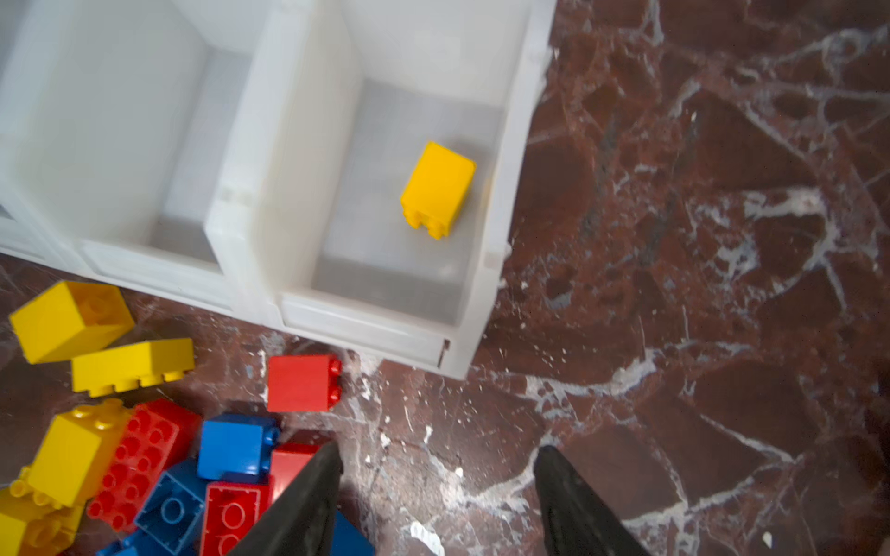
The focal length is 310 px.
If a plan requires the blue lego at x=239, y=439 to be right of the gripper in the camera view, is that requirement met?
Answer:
no
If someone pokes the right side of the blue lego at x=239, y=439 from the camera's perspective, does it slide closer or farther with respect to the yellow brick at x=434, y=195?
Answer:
farther
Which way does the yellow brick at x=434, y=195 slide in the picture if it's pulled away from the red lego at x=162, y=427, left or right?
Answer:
right
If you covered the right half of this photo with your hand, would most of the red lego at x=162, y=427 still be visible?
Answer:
yes
